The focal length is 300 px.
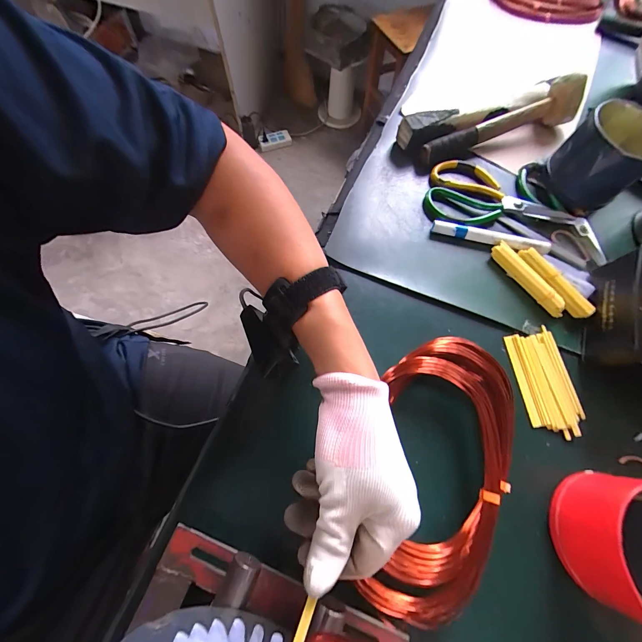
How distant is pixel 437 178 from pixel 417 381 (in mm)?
296

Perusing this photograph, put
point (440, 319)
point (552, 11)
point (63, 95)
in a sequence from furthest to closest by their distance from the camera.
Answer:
point (552, 11), point (440, 319), point (63, 95)

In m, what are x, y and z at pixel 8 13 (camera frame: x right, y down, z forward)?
(-0.153, -0.151, 0.145)

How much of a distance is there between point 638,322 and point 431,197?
261 mm

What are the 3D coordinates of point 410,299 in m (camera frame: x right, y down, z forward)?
(0.106, -0.025, 0.353)

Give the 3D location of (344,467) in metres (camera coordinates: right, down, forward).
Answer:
(0.015, 0.094, 0.190)

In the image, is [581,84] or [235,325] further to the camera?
[235,325]

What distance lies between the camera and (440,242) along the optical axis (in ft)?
1.28

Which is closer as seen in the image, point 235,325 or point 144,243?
point 235,325

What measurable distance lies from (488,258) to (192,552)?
43.6cm

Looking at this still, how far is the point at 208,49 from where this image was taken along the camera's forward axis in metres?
1.62

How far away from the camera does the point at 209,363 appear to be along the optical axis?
0.49 m

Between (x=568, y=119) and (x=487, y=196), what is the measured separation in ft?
0.70

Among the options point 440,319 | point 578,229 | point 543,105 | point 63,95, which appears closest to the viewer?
point 63,95

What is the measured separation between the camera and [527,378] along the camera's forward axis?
327 mm

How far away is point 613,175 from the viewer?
0.36 metres

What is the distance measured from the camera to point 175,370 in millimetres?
450

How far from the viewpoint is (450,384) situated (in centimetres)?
28.9

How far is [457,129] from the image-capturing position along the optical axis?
43.6 centimetres

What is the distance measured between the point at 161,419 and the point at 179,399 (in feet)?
0.11

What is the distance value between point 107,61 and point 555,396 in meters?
0.47

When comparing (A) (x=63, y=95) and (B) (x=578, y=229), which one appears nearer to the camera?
(A) (x=63, y=95)

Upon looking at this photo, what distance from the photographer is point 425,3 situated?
3.106 ft
